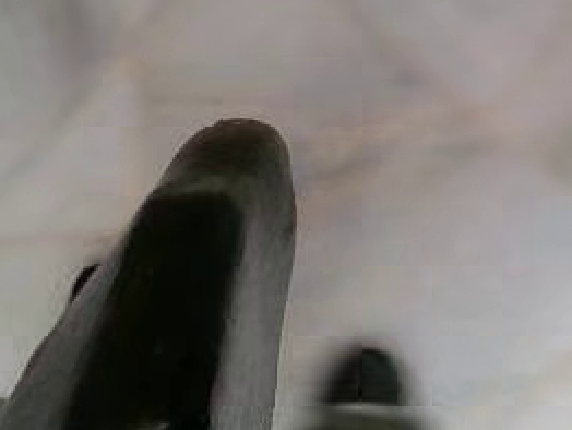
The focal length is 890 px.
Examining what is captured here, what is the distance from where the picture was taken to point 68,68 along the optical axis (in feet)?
2.44

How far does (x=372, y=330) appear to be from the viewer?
0.67m

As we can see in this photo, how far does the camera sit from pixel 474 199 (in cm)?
66.7

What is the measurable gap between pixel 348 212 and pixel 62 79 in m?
0.27

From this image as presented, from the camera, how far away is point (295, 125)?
695 millimetres

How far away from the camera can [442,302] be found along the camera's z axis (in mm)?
663

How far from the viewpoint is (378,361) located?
0.67 metres

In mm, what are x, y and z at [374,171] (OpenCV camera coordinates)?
(68, -34, 681)

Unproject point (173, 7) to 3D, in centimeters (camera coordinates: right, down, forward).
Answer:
(-9.5, -17.4, 73.4)

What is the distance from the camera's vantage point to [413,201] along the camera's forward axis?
674 mm

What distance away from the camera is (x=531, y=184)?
66.1 cm

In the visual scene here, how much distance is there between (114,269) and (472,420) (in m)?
0.61

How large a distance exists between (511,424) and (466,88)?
0.25 meters

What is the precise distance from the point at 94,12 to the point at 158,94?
0.325ft

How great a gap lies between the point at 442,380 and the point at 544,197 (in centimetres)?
15.5

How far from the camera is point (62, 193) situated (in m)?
0.72

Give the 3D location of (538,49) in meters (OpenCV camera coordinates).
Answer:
(0.202, -0.132, 0.682)

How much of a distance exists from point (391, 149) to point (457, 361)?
0.16 metres
